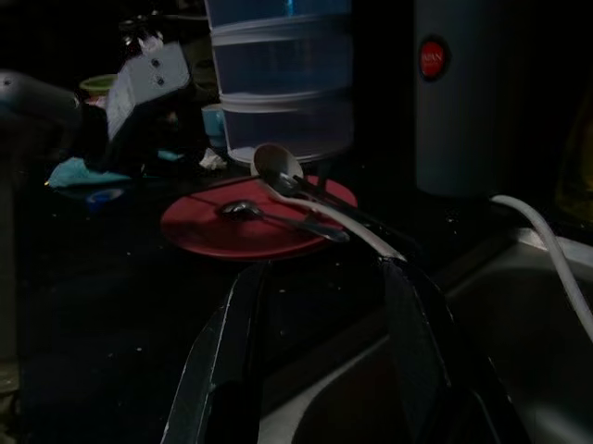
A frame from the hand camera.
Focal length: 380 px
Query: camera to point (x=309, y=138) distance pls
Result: 23.1 inches.
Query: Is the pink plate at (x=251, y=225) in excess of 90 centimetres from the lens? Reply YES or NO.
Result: NO.
